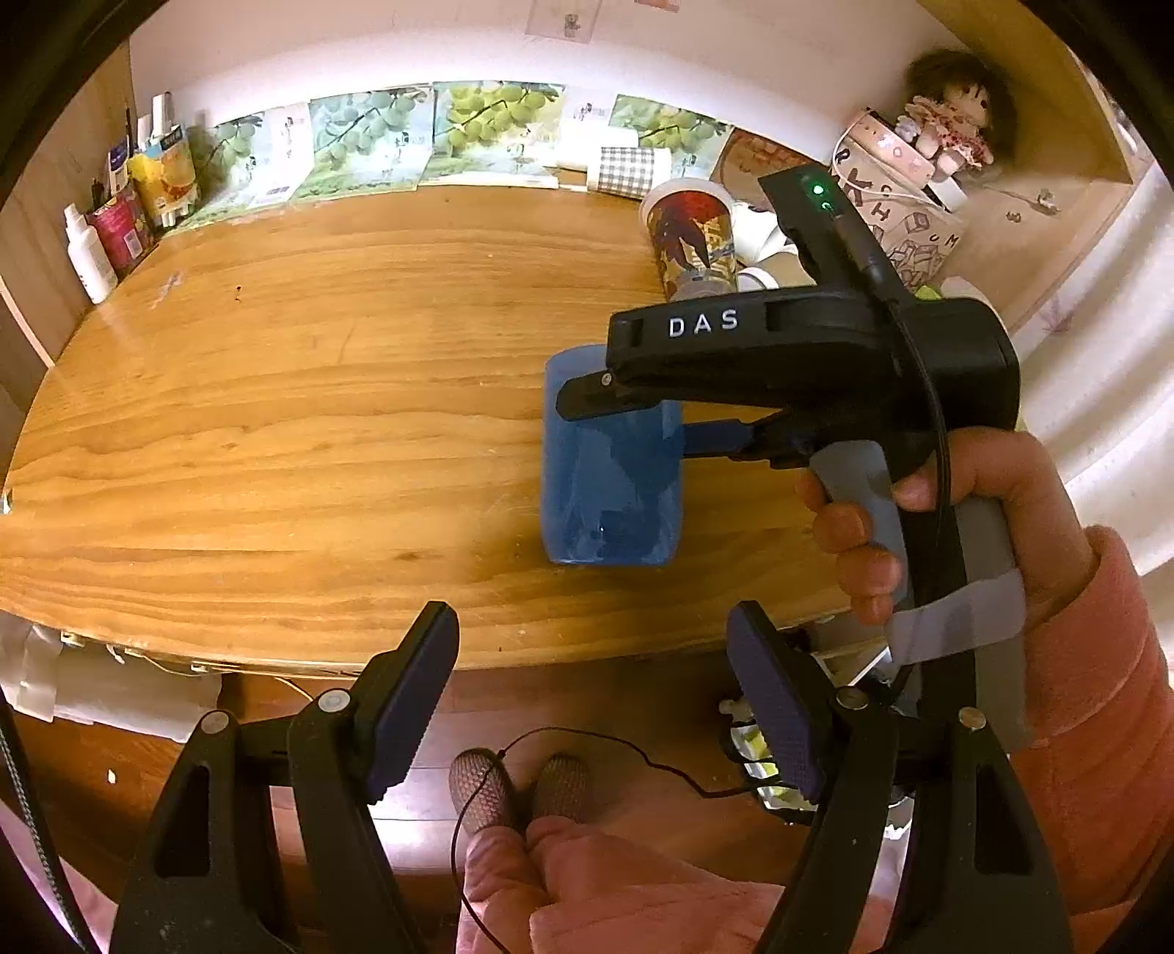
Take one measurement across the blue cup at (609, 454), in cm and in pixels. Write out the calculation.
Physical size ~ 6.5 cm
Edge pixels: (542, 453), (682, 456)
Size in pixels = sqrt((682 - 542)**2 + (456 - 453)**2) = 140 px
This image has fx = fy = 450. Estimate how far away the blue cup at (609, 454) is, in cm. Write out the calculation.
Depth = focal length * physical size / size in pixels = 450 * 6.5 / 140 = 20.9 cm
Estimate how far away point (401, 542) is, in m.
0.22
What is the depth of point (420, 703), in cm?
8.3
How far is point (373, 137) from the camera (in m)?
0.37
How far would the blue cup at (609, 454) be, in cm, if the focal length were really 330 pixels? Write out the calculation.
Depth = focal length * physical size / size in pixels = 330 * 6.5 / 140 = 15.3 cm
